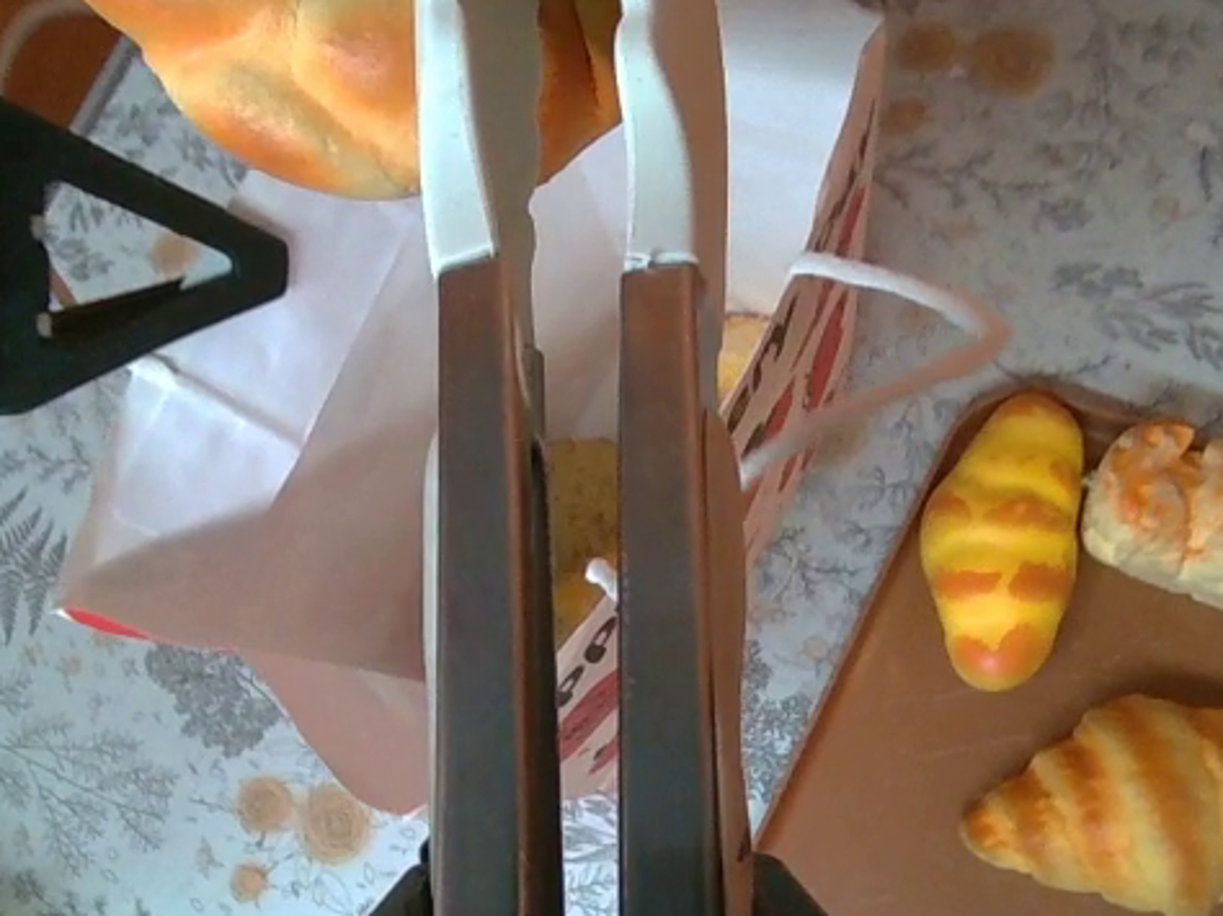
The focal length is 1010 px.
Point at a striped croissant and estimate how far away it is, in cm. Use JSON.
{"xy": [1164, 806], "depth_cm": 35.5}
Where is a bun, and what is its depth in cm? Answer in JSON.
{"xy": [282, 45], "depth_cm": 14.2}
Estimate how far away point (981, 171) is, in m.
0.475
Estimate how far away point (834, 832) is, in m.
0.429
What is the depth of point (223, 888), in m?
0.506
